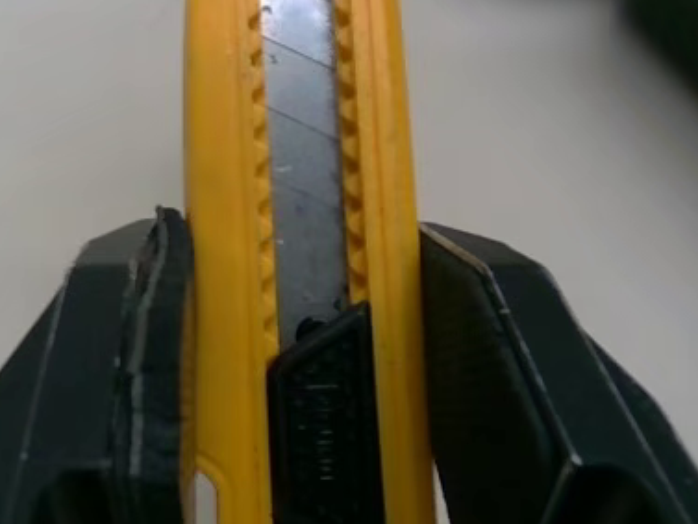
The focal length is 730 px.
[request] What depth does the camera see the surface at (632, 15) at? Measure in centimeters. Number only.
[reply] 18.8
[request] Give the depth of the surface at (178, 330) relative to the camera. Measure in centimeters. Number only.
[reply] 6.6
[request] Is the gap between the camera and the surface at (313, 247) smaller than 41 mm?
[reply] No.
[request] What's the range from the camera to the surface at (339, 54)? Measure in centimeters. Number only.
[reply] 9.8
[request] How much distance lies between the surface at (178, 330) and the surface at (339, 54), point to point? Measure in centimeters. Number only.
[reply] 4.9
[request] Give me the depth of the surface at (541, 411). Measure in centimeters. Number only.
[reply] 6.3
